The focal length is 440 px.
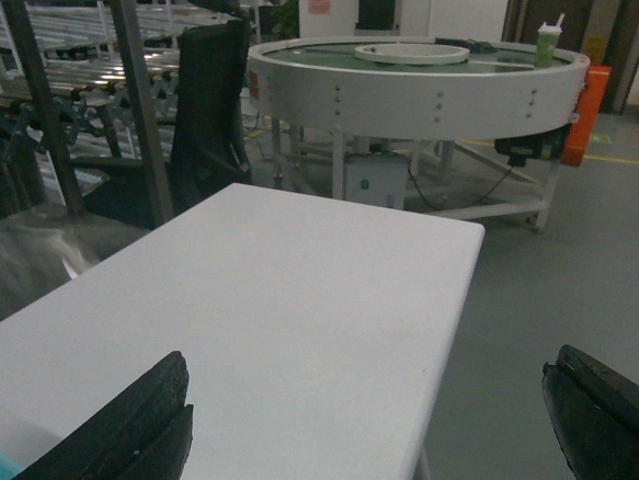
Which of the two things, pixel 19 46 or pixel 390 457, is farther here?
pixel 19 46

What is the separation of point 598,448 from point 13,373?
0.517 metres

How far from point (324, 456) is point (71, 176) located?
1307 mm

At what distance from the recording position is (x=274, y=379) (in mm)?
429

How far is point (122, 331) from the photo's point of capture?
0.501 metres

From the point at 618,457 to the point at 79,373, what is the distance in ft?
1.564

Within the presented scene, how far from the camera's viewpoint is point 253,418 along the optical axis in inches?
15.25

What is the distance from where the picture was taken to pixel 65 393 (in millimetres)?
419

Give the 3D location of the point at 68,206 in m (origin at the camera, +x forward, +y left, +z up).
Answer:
(1.395, 0.774, 0.102)

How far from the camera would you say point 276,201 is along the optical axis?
823mm

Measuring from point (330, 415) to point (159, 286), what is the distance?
30.7 cm

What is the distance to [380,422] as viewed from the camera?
1.244ft

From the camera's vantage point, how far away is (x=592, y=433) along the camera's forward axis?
0.086 meters

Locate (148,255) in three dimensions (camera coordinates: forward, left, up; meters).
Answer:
(0.651, 0.248, -0.024)

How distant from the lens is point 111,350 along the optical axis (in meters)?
0.473

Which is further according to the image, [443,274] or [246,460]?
[443,274]

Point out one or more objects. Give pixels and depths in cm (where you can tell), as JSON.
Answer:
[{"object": "black office chair", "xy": [217, 104]}, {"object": "round white conveyor table", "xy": [412, 82]}, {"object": "green cup", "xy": [547, 44], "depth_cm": 187.2}]

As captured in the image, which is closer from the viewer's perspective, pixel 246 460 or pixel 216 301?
pixel 246 460
